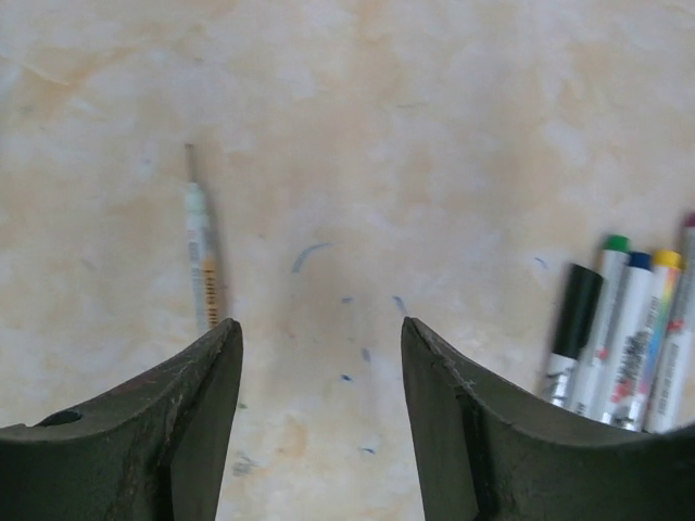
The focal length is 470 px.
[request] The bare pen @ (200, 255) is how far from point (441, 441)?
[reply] About 154 millimetres.
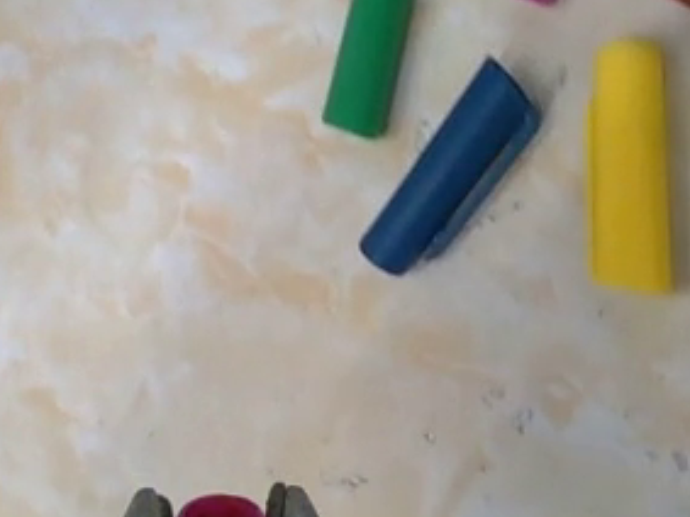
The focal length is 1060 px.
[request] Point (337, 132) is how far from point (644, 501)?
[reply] About 96 millimetres.
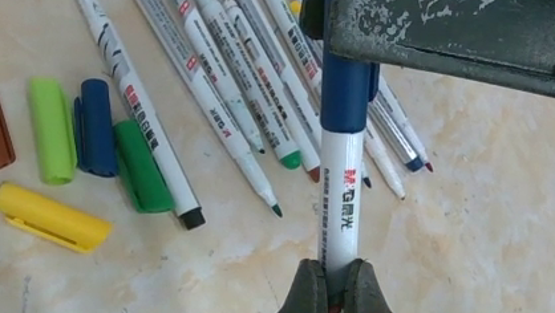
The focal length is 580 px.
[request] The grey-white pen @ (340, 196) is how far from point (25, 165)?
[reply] About 145 millimetres.
